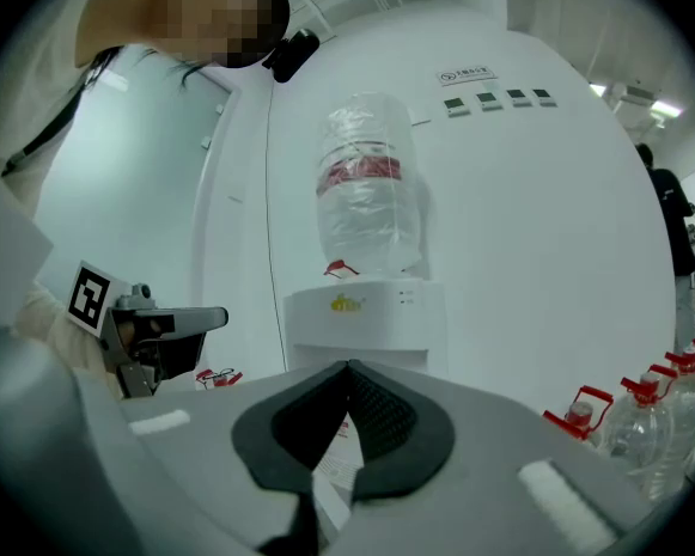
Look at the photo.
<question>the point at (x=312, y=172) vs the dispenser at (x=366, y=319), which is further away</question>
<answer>the point at (x=312, y=172)</answer>
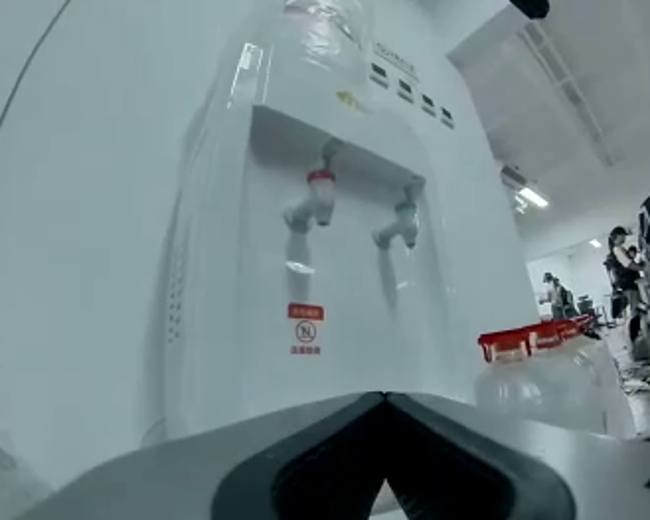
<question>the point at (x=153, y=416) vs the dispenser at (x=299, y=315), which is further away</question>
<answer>the point at (x=153, y=416)</answer>
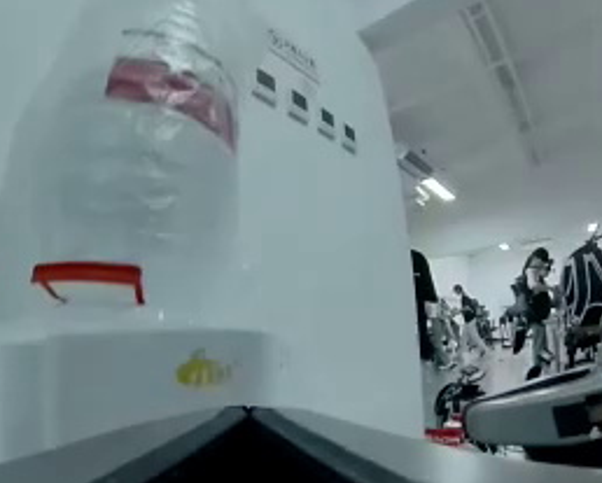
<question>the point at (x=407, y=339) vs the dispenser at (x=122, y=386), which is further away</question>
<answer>the point at (x=407, y=339)</answer>
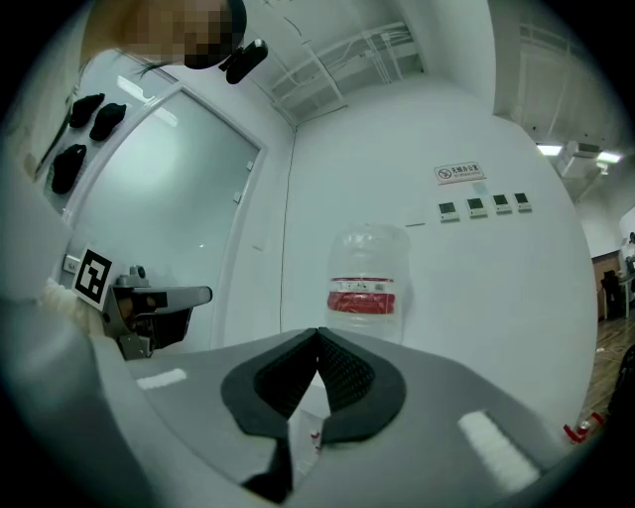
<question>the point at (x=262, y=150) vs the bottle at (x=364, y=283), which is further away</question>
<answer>the point at (x=262, y=150)</answer>
